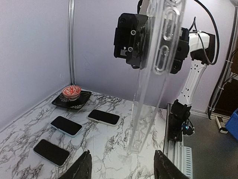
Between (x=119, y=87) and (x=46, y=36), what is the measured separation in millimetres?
578

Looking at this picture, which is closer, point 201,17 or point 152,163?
point 152,163

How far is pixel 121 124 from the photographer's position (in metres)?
0.57

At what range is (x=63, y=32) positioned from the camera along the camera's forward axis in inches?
28.85

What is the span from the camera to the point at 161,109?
0.70 m

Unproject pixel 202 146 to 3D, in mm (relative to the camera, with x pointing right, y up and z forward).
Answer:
(375, -248, 458)

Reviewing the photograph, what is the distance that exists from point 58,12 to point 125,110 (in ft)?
2.43

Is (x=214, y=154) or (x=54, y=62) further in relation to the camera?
(x=54, y=62)

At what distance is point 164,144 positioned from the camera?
480mm

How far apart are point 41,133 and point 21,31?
0.51m

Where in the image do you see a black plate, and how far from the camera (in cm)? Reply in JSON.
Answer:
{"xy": [59, 101], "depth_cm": 66.6}

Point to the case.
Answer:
[149, 93]

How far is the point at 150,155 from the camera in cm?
42.7

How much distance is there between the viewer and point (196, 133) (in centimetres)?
52.8

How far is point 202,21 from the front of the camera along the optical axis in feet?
1.63

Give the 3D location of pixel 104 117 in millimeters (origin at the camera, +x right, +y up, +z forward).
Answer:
(-82, -122, 590)

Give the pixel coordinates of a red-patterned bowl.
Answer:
[71,92]

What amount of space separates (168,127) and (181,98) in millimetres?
162

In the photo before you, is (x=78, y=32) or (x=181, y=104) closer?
(x=181, y=104)

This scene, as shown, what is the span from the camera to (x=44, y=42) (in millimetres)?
615
